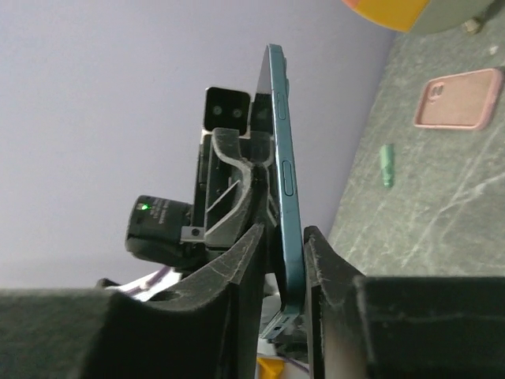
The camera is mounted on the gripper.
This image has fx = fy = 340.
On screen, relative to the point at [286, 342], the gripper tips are higher.
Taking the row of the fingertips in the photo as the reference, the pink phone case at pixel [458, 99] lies above it.
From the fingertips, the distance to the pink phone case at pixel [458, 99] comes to 41.6 cm.
